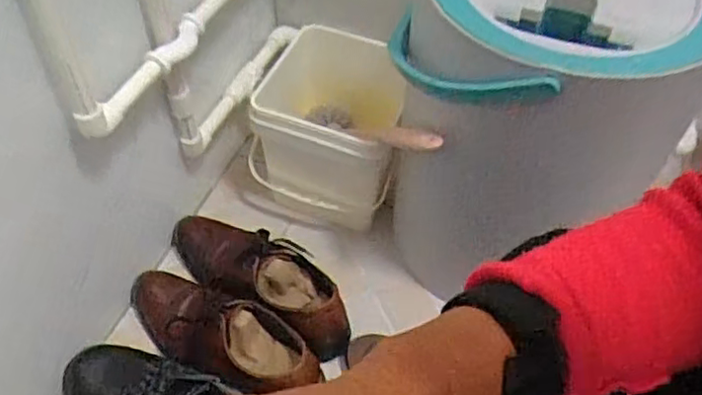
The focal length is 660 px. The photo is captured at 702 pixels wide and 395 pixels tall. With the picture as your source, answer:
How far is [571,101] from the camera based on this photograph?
1.983 feet

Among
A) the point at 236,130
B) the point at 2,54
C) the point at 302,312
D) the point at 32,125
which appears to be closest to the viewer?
the point at 2,54

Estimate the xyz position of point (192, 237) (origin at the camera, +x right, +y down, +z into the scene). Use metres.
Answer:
(-0.221, 0.056, 0.906)

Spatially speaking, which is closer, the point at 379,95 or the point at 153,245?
the point at 153,245

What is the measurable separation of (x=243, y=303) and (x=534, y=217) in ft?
1.122

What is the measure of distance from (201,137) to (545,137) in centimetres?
43.9

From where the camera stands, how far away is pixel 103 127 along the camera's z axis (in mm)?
649

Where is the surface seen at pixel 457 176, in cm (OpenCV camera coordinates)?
(11.4, -2.2, 72.4)

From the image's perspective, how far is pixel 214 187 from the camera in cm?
105.5

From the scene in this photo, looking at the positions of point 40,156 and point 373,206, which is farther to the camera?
point 373,206

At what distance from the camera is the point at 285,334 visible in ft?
2.586

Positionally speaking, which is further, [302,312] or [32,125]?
[302,312]

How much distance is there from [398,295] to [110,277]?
0.386 metres

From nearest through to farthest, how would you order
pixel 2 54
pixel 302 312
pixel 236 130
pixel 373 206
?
pixel 2 54 → pixel 302 312 → pixel 373 206 → pixel 236 130

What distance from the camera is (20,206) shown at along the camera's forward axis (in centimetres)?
73.0

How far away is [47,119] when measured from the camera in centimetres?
65.7

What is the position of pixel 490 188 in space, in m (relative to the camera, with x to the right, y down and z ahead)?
(0.146, -0.009, 0.712)

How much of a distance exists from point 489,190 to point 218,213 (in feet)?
1.445

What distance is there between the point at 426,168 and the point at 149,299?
0.398 metres

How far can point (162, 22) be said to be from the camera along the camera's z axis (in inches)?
28.01

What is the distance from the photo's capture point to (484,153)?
2.196ft

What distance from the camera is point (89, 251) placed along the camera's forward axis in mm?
804

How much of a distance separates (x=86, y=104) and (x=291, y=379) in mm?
395
